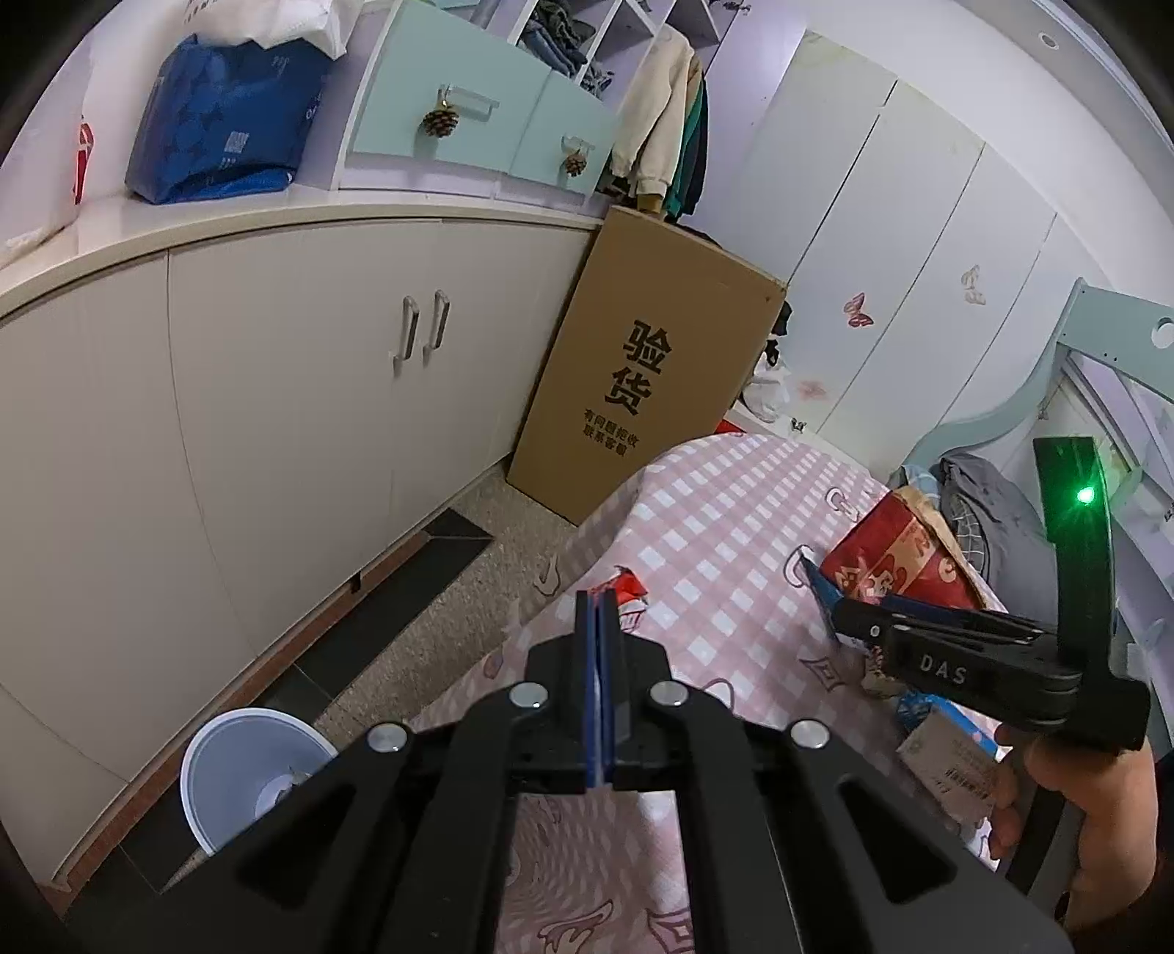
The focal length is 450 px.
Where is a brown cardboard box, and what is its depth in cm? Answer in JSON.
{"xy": [666, 326], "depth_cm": 95.5}
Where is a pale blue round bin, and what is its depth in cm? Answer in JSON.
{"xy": [246, 756], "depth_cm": 42.1}
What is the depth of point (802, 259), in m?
1.320
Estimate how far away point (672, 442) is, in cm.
108.5
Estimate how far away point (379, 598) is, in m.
0.888
